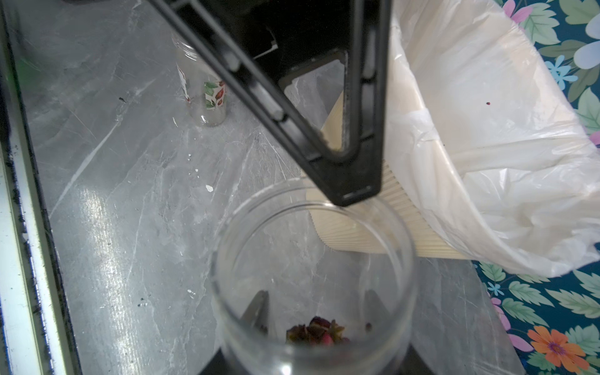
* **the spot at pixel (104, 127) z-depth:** 33.3 cm
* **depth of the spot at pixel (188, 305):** 30.6 cm
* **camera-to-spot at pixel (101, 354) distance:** 26.1 cm
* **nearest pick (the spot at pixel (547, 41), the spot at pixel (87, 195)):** The spot at pixel (87, 195)
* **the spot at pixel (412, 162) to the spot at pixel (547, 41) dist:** 44.2 cm
